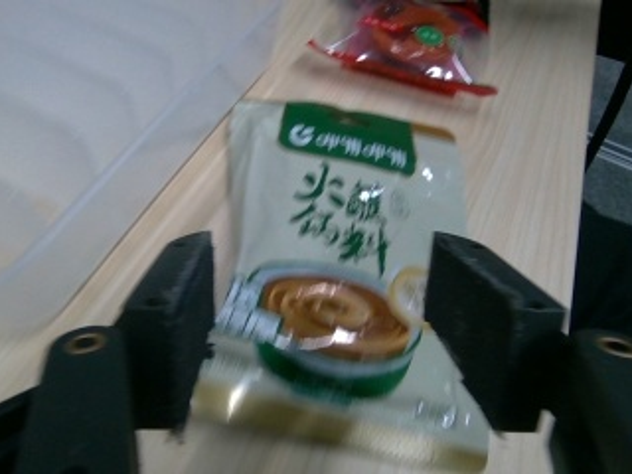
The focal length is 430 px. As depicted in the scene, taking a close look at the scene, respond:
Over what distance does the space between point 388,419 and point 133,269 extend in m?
0.119

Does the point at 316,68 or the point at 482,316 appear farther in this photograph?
the point at 316,68

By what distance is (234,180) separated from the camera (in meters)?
0.208

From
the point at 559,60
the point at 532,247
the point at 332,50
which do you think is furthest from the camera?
the point at 559,60

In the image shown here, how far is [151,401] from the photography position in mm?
71

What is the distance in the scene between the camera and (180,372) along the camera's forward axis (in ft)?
0.235

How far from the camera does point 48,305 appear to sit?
150 mm

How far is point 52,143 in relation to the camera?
207 millimetres

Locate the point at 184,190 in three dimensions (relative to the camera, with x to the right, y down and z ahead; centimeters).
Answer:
(-6.5, -2.3, 20.6)

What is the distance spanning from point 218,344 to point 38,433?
10.3 centimetres

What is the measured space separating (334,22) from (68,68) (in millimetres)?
179

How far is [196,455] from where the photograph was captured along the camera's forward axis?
0.147 meters

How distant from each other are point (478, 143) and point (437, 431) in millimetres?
166

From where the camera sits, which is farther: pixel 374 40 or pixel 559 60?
pixel 559 60

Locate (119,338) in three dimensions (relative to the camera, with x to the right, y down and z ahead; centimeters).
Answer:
(-3.1, 1.6, 6.6)

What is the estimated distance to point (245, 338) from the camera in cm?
15.0

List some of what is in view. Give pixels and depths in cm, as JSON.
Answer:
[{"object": "green-and-white packet", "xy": [340, 287], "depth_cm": 17.4}]

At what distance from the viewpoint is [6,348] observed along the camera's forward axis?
154mm
